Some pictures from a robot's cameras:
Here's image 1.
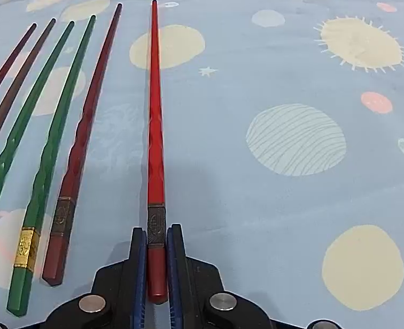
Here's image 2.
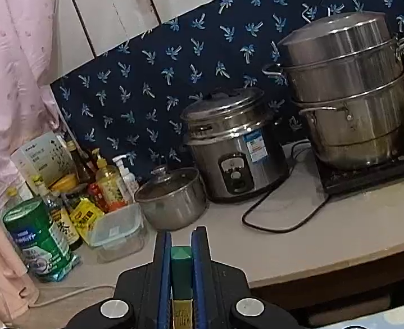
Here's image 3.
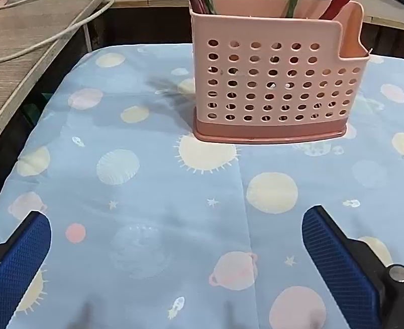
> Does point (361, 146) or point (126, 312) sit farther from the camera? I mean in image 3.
point (361, 146)
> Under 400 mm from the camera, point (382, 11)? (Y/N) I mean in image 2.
N
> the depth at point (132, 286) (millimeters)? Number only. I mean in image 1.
81
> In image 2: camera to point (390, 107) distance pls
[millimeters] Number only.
661
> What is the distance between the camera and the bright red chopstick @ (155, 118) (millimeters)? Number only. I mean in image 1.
170
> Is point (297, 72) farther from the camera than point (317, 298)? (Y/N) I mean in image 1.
Y
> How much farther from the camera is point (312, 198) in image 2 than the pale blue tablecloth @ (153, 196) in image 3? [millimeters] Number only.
500
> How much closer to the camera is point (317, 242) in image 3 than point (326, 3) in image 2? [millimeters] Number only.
817
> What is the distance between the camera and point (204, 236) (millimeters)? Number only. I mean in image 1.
130
